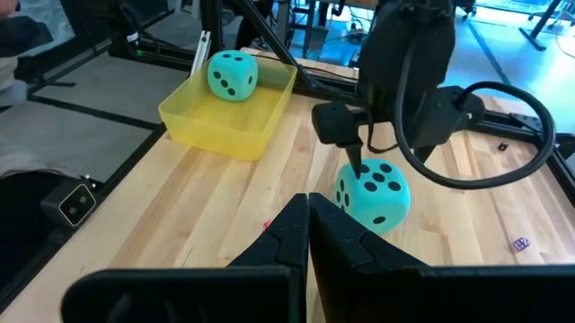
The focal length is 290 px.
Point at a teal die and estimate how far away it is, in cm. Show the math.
Location: (372, 196)
Edges: (341, 168), (406, 215)
Size in pixels = √((406 − 341)² + (215 − 168)²) = 80 px
Real size ≈ 10.5 cm
Depth = focal length × real size ÷ size in pixels = 290 × 10.5 ÷ 80 = 38.1 cm
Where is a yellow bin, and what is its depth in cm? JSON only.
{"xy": [214, 129], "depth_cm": 46.8}
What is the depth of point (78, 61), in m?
2.459
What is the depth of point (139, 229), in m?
0.390
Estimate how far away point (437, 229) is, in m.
0.435
